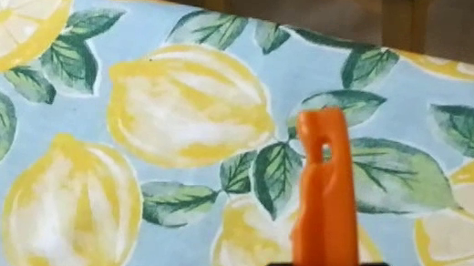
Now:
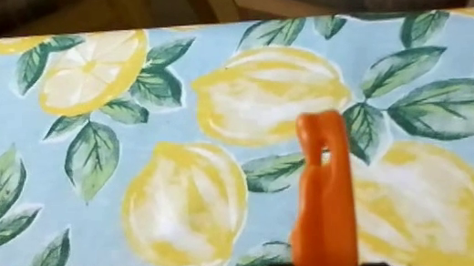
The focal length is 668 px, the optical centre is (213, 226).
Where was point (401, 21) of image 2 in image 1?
[347, 53]
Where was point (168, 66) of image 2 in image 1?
[88, 40]
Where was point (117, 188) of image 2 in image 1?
[3, 177]
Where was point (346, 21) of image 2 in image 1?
[290, 37]
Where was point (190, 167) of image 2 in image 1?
[86, 172]
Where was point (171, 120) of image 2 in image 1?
[78, 109]
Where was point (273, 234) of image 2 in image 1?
out of view
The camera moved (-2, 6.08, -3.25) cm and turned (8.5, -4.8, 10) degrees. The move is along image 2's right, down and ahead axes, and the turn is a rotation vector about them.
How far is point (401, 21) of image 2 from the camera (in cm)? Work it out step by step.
Match in image 1: (347, 53)
Lens distortion: small
Without the rotation = (347, 53) rotated by (-8.5, 4.8, -10) degrees = (378, 128)
Parallax in y = 128 - 21 = 107 px
Pixels from centre = 128 - 226 = -98 px
Depth = (focal length × move down - pixels from centre × move ahead) / parallax = (668 × 6.08 - (-98) × (-3.25)) / 107 = (4061.44 - 318.5) / 107 = 3742.94 / 107 = 35.0 cm
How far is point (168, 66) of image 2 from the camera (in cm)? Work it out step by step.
Match in image 1: (88, 40)
Lens distortion: small
Without the rotation = (88, 40) rotated by (-8.5, 4.8, -10) degrees = (127, 163)
Parallax in y = 163 - 66 = 97 px
Pixels from centre = 163 - 226 = -63 px
Depth = (focal length × move down - pixels from centre × move ahead) / parallax = (668 × 6.08 - (-63) × (-3.25)) / 97 = (4061.44 - 204.75) / 97 = 3856.69 / 97 = 39.8 cm
